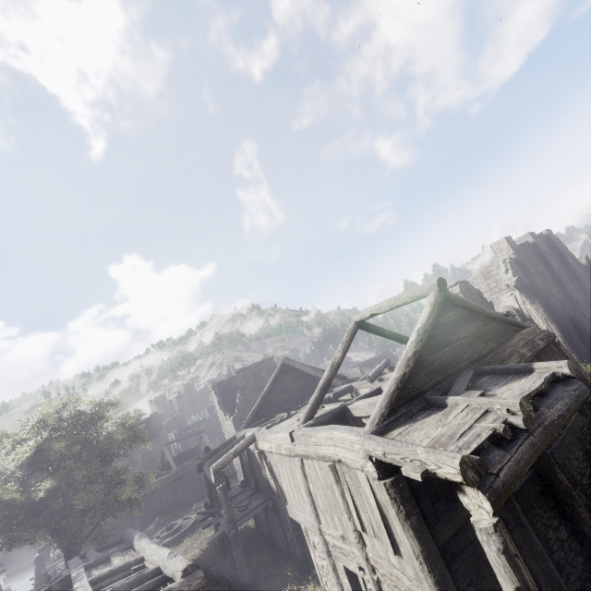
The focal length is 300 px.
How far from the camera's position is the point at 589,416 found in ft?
22.0

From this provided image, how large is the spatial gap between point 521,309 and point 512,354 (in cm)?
1351

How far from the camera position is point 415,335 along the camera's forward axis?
845cm

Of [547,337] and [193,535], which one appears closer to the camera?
[547,337]

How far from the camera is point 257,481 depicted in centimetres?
1579

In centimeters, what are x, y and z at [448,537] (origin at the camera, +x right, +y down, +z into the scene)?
(321, 509, 621)

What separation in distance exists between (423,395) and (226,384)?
28662 millimetres

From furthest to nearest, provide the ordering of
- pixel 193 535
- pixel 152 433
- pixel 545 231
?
pixel 152 433
pixel 545 231
pixel 193 535

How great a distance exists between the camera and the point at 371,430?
22.4 feet

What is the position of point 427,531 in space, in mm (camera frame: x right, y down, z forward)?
(2651, 4753, 5953)

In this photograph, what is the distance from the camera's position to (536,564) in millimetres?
6457

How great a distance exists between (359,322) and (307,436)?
5.82 metres

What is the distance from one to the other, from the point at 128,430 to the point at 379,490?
1705 cm

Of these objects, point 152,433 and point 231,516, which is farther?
point 152,433

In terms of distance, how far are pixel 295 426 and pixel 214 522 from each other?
24.0 feet

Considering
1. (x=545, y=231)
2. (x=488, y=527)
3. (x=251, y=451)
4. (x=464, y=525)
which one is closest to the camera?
(x=488, y=527)

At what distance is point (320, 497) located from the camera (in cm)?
933

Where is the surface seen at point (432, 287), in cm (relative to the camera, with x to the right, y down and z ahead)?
(432, -25, 931)

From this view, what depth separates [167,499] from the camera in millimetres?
30453

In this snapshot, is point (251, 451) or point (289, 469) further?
point (251, 451)

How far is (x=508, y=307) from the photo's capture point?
1967 cm

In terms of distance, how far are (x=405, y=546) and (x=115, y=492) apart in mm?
14817

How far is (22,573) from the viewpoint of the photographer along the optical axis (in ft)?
127
